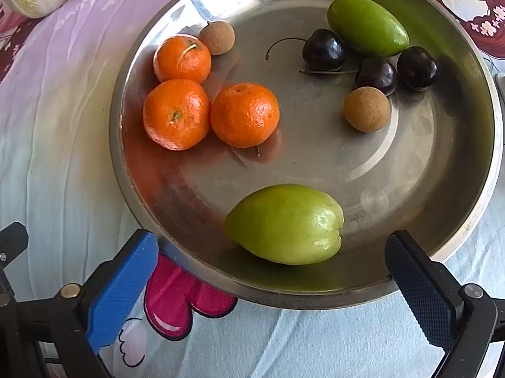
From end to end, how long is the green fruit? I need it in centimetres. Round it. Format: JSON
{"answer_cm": 5}

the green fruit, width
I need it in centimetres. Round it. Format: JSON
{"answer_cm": 4}

